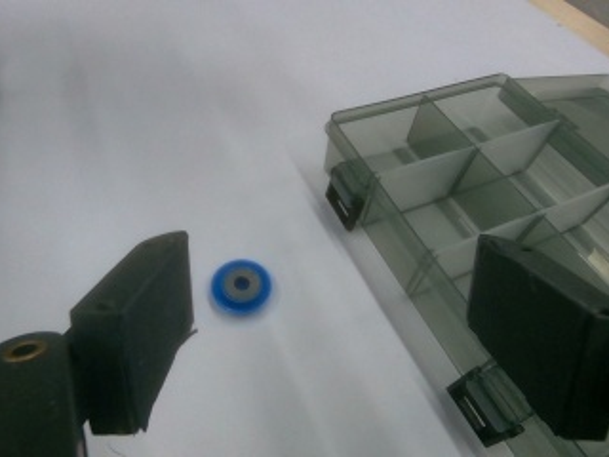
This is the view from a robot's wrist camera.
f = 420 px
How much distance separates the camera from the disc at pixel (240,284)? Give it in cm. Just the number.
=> 20.1
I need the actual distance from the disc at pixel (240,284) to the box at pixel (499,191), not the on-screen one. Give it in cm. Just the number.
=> 14.1
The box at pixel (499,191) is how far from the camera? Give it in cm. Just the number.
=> 21.8
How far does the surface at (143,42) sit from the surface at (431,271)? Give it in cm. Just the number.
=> 28.1
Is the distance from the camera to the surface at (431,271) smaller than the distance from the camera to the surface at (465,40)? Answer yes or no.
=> Yes
